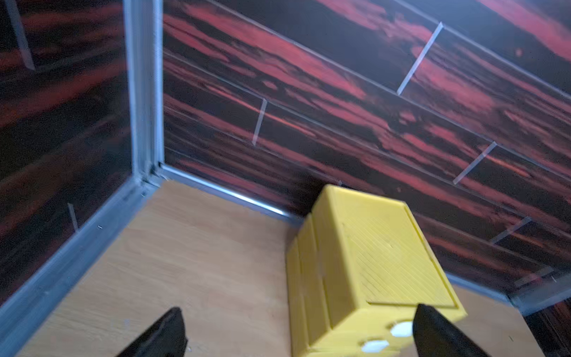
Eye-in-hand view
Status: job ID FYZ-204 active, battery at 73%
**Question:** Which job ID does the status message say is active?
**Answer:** The active job ID is FYZ-204.

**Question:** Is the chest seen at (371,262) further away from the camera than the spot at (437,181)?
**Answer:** no

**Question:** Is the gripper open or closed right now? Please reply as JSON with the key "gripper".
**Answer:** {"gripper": "open"}

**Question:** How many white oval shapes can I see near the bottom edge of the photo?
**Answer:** There are two white oval shapes in view.

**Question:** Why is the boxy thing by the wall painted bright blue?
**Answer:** It's yellow, not blue.

